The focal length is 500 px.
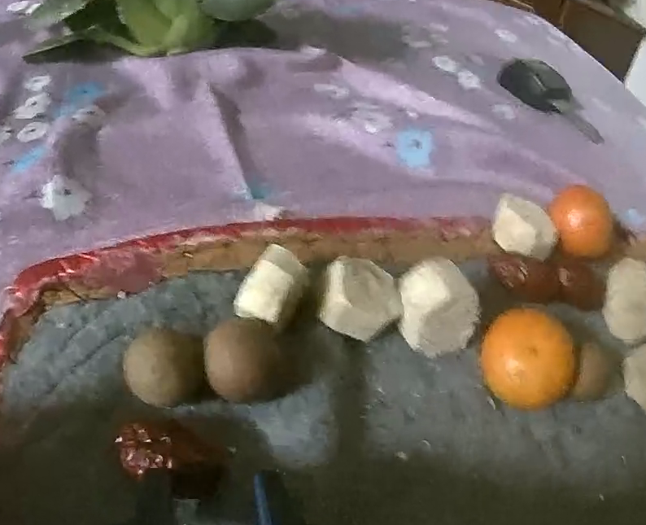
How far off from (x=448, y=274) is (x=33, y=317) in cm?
13.9

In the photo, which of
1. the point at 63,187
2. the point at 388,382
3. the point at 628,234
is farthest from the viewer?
the point at 628,234

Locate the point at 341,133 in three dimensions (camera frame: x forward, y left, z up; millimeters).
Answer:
(258, -12, 67)

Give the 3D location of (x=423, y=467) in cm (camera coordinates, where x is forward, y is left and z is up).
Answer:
(14.2, -3.3, -6.0)

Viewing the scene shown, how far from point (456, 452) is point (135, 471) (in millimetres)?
98

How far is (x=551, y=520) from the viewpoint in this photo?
0.138 m

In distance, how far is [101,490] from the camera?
0.116m

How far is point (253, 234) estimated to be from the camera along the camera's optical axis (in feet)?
0.604

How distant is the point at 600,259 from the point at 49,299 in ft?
0.762

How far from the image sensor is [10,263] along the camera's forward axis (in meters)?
0.169

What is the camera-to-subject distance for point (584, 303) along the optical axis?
0.663 feet

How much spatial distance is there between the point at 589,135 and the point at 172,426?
0.380 m

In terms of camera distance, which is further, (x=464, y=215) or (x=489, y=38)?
(x=489, y=38)

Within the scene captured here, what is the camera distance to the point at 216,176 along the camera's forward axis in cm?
22.2

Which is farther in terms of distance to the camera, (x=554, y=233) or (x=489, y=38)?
(x=489, y=38)

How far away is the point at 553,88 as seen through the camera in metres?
0.354

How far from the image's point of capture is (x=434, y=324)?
0.522 feet

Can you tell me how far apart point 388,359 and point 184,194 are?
0.367ft

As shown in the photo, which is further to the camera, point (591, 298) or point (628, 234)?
point (628, 234)

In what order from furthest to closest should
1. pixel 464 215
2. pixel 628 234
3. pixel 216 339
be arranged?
pixel 628 234 → pixel 464 215 → pixel 216 339

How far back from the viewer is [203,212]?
203mm

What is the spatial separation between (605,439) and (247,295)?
0.146m

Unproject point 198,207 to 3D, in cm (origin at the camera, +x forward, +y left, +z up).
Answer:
(20.5, 5.1, 2.4)
